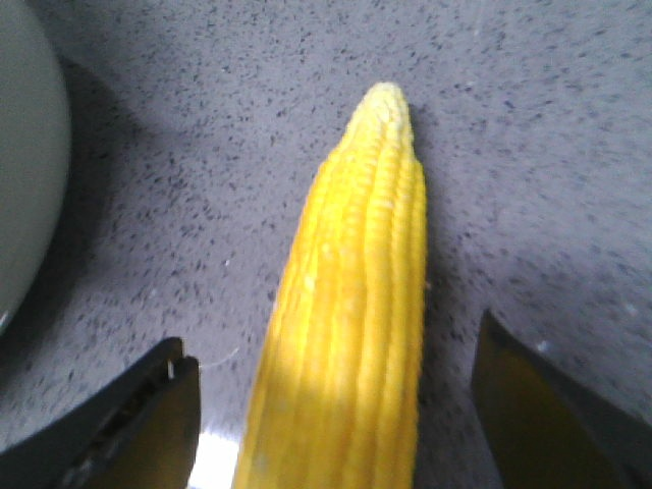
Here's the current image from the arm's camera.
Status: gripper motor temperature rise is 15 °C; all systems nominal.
If I'm looking through this camera, how far away is point (476,35)? Round it. Answer: Roughly 22cm
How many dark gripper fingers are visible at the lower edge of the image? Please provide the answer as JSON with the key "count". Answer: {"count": 2}
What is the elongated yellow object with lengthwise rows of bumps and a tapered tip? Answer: It is an ear of corn, possibly a toy one.
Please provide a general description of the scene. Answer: A yellow ear of corn, possibly a toy, lies on a grey surface speckled with light spots, with its tapered tip pointing away from the camera. Dark, blurred gripper fingers appear at the lower left and lower right. Part of a smooth, pale grey object with a curved edge is visible at the left.
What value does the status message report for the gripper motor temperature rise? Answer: The reported gripper motor temperature rise is 15 °C.
What's the range from the camera to point (193,240)? Round it. Answer: Roughly 21cm
The corn at (352,306) is it farther from camera than point (364,151)? Yes or no? Answer: No
